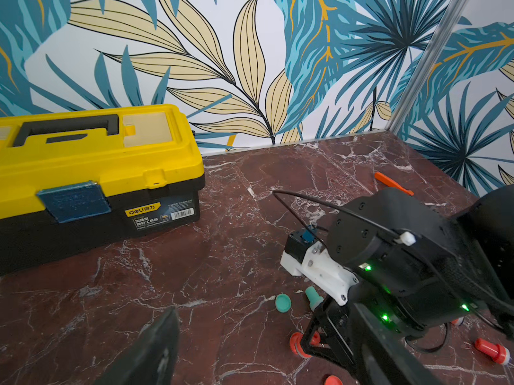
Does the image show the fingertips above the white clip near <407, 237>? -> no
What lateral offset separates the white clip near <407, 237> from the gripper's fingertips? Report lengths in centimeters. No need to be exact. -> right 10cm
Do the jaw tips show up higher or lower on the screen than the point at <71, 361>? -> higher
